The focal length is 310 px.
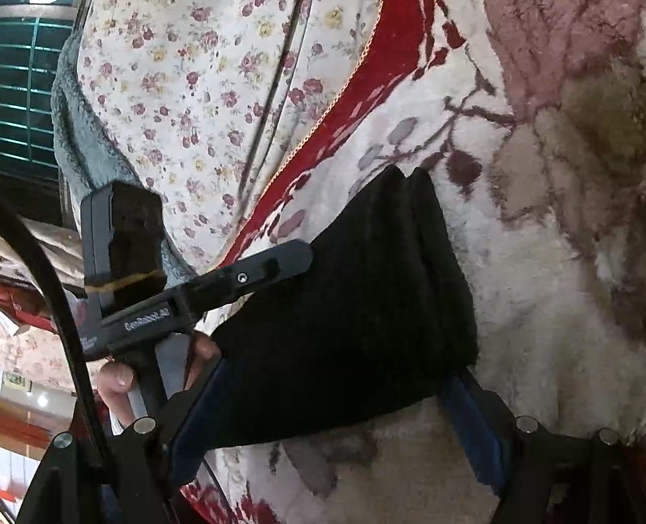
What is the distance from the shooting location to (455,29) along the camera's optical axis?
165 millimetres

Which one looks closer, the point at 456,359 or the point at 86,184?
the point at 456,359

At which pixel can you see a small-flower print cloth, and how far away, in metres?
[204, 71], 0.417 metres

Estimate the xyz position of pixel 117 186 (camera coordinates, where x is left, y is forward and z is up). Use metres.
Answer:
(0.133, 0.168, 0.051)

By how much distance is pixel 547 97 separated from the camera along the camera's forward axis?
9.3 centimetres

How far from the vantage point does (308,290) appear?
0.498 feet

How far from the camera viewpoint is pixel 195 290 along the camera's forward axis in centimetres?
14.0

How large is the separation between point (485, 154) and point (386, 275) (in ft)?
0.28

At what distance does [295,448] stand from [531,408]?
0.14 m

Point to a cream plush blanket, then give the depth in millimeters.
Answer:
(580,325), 73 millimeters

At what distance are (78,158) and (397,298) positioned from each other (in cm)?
80.3

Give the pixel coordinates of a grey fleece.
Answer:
[82,153]

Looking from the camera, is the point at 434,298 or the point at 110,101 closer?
the point at 434,298

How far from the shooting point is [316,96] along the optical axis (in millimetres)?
373

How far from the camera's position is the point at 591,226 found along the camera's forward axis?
76 millimetres

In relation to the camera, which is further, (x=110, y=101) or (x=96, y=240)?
(x=110, y=101)

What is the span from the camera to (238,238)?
21.82 inches

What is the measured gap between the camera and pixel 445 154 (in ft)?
0.51

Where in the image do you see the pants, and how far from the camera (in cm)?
(351, 320), 12.2 cm

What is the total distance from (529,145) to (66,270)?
147.7cm

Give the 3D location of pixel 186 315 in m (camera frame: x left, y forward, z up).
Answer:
(0.064, 0.136, -0.025)
